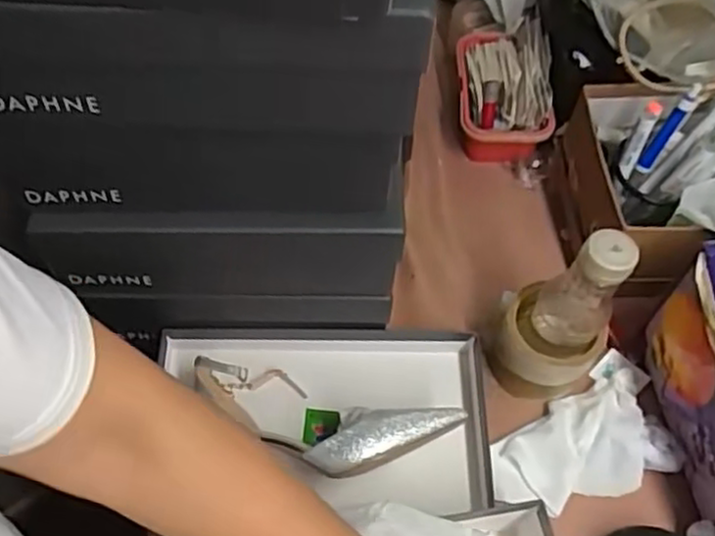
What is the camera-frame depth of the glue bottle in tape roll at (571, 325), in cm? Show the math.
Edge pixels: (603, 229), (541, 399)
Real span parallel to the image plane: about 15.4 cm
Apparent span = sqrt((603 - 541)^2 + (399 - 229)^2) = 181 px
Focal length: about 720 px
Depth = focal length * real span / apparent span = 720 * 15.4 / 181 = 61.3 cm
